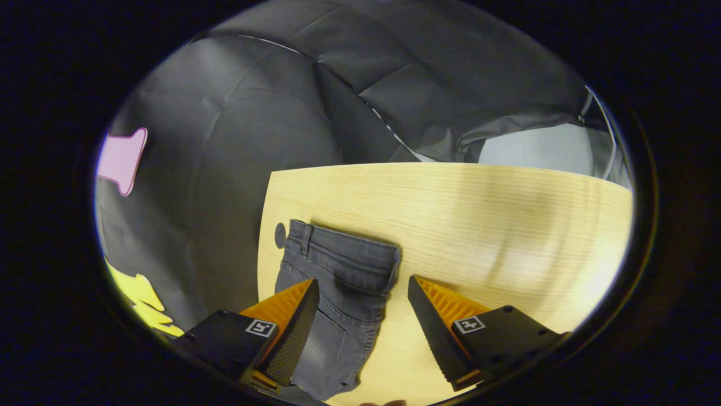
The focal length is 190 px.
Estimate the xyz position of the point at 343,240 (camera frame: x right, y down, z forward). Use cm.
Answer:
(-2.1, 4.1, 19.5)

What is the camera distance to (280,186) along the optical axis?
1.292 feet

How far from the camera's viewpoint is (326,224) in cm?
26.2

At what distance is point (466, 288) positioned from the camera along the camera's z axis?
0.412 ft

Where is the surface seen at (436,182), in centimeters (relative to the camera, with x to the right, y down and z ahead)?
(7.1, -2.6, 16.3)

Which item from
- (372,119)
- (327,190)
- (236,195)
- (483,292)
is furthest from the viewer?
(372,119)

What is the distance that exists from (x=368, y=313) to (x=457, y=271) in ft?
0.338

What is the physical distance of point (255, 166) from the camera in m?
0.412

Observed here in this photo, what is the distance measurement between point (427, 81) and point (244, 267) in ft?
3.100

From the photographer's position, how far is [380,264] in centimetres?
16.7

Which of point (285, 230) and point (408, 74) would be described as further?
point (408, 74)

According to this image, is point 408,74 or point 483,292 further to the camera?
point 408,74

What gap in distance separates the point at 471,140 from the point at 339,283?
0.979m

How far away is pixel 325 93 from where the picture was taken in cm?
47.8

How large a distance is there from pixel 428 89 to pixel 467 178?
0.662 m

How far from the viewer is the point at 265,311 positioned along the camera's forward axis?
8.6 centimetres

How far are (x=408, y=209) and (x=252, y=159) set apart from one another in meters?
0.427

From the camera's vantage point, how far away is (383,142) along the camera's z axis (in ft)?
2.643

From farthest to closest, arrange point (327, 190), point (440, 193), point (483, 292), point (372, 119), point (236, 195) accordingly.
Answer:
point (372, 119), point (236, 195), point (327, 190), point (440, 193), point (483, 292)

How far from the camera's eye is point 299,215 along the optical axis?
0.316 metres

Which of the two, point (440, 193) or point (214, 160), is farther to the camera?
point (214, 160)

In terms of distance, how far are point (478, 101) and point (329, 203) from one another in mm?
814

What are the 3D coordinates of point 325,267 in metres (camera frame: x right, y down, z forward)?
(-0.045, 0.082, 0.207)
